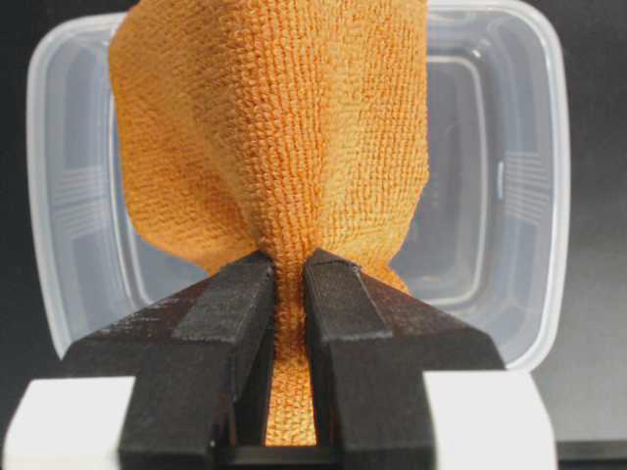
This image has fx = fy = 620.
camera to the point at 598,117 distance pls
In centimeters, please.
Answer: 28.5 cm
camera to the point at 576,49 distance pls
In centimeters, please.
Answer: 28.1 cm
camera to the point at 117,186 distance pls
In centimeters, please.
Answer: 28.9 cm
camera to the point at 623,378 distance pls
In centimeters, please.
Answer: 30.7 cm
